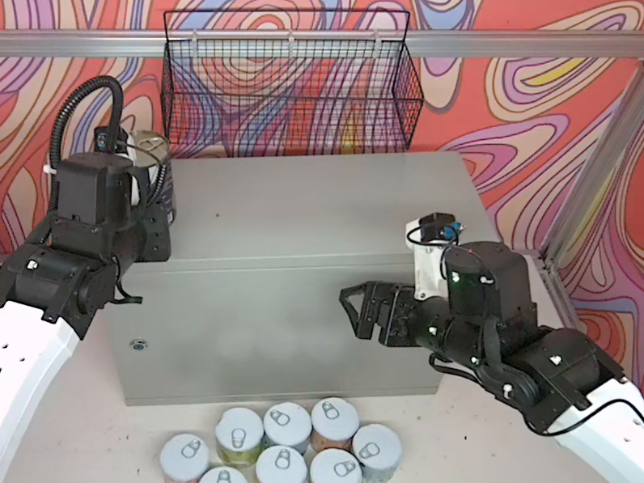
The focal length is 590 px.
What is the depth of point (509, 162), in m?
1.13
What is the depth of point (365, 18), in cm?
92.6
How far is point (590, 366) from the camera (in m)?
0.50
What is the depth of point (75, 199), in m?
0.52
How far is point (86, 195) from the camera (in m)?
0.52
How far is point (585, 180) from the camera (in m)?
1.13
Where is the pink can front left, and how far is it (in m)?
(182, 457), 0.891 m
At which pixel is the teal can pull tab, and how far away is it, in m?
(286, 422), 0.925 m
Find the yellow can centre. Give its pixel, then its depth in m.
(281, 471), 0.874 m
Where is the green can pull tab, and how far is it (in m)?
(239, 432), 0.912 m
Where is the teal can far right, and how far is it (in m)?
(379, 448), 0.900 m
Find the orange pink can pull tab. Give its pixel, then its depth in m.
(331, 418), 0.930 m
